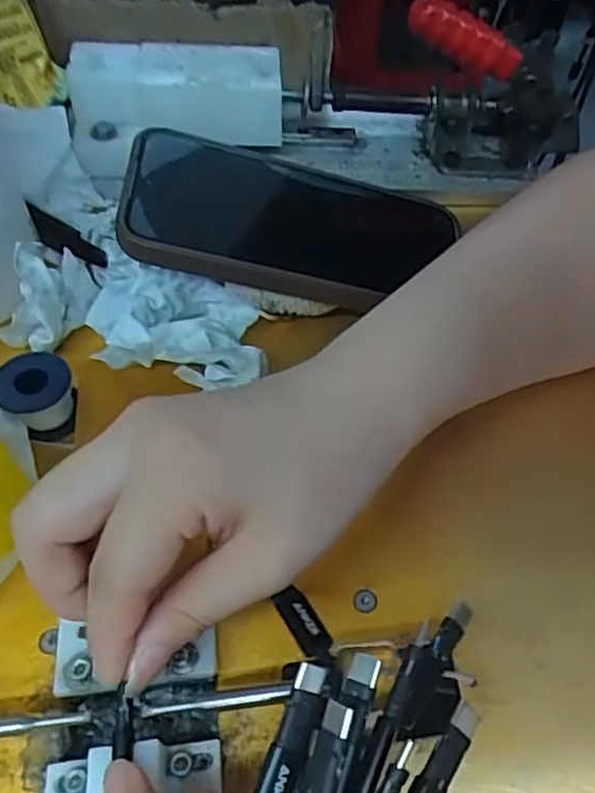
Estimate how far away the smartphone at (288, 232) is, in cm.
32.1
